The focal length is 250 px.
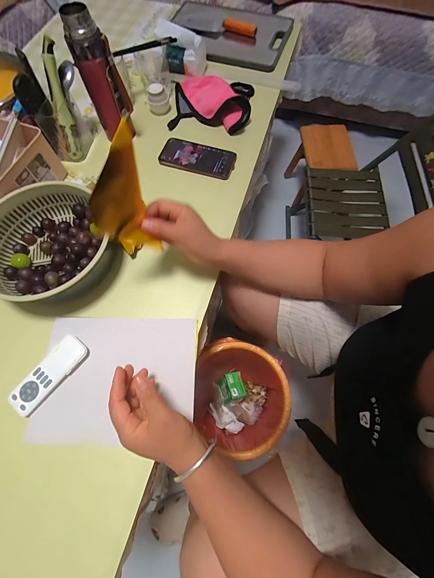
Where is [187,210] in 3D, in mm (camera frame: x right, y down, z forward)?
(-44, -117, 375)

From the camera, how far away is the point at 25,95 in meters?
0.46

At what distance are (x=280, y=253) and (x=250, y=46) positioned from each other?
718 millimetres

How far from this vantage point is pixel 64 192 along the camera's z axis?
0.47 meters

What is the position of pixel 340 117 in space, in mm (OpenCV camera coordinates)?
(618, -856, 1249)

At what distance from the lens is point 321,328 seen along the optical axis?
45.8 centimetres

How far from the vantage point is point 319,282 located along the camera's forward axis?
41.5 cm

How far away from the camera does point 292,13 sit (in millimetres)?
981

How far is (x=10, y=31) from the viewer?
41.87 inches

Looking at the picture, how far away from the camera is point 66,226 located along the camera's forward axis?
1.597ft

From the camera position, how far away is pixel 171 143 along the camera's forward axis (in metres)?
0.58

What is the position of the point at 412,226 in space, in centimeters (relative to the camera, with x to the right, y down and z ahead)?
(21.3, -6.8, 27.3)

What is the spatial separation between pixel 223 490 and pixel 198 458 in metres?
0.04

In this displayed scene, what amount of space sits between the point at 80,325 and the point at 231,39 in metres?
0.91

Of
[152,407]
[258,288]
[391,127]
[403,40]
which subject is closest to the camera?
[152,407]

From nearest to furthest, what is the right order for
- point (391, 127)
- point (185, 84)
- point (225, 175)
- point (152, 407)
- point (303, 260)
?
1. point (152, 407)
2. point (303, 260)
3. point (225, 175)
4. point (185, 84)
5. point (391, 127)

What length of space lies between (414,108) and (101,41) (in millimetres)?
1321

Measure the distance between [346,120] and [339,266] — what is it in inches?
51.05

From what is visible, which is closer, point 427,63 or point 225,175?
point 225,175

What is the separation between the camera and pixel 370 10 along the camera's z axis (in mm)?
931

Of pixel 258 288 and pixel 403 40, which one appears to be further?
pixel 403 40

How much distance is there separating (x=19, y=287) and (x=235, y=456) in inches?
21.62

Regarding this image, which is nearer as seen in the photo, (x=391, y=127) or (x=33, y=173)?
(x=33, y=173)
